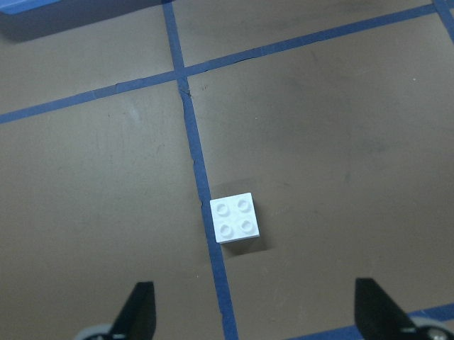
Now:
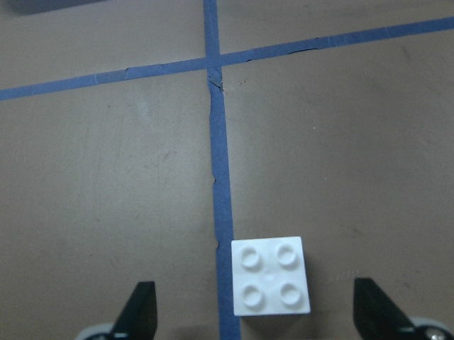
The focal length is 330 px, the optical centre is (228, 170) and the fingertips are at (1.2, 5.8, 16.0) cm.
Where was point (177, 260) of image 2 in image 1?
[177, 216]
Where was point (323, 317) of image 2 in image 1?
[269, 236]
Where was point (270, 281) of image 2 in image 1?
[235, 221]
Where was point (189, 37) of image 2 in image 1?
[159, 54]
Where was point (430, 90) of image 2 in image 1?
[330, 84]
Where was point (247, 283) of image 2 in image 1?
[222, 224]
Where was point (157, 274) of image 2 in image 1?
[165, 227]
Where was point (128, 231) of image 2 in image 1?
[141, 203]
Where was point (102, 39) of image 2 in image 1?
[91, 60]
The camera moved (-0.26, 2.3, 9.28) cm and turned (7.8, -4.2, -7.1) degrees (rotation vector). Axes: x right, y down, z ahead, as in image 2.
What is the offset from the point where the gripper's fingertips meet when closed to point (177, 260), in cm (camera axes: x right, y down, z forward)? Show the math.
Same point in image 1: (177, 216)
Lens distortion: small
Corrected for the turn = (177, 216) rotated by (-7.8, 4.2, 7.1) degrees = (192, 257)
Parallax in x = 192 − 177 = 15 px
Pixels from centre = 192 − 228 = -36 px
Depth = (focal length × move right − pixels from centre × move ahead) / parallax = (330 × (-0.26) − (-36) × 9.28) / 15 = (-85.8 − (-334.08)) / 15 = 248.28 / 15 = 16.6 cm
Right of the camera = (x − centre x) × depth / focal length = (177 − 228) × 16.6 / 330 = -2.6 cm
Down from the camera = (y − centre y) × depth / focal length = (260 − 170) × 16.6 / 330 = 4.5 cm
From the fingertips = (right, down, depth) − fingertips = (-2.6, 4.5, 16.6) − (1.2, 5.8, 16.0) = (-3.8, -1.3, 0.6) cm
Between the fingers? maybe
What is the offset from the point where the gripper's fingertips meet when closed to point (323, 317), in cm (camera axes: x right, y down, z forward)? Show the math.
Same point in image 1: (269, 236)
Lens distortion: small
Corrected for the turn = (269, 236) rotated by (-7.8, 4.2, 7.1) degrees = (284, 292)
Parallax in x = 284 − 323 = -39 px
Pixels from centre = 284 − 228 = 56 px
Depth = (focal length × move right − pixels from centre × move ahead) / parallax = (330 × (-0.26) − 56 × 9.28) / (-39) = (-85.8 − 519.68) / (-39) = -605.48 / (-39) = 15.5 cm
Right of the camera = (x − centre x) × depth / focal length = (323 − 228) × 15.5 / 330 = 4.5 cm
Down from the camera = (y − centre y) × depth / focal length = (317 − 170) × 15.5 / 330 = 6.9 cm
From the fingertips = (right, down, depth) − fingertips = (4.5, 6.9, 15.5) − (1.2, 5.8, 16.0) = (3.3, 1.1, -0.5) cm
Between the fingers? maybe
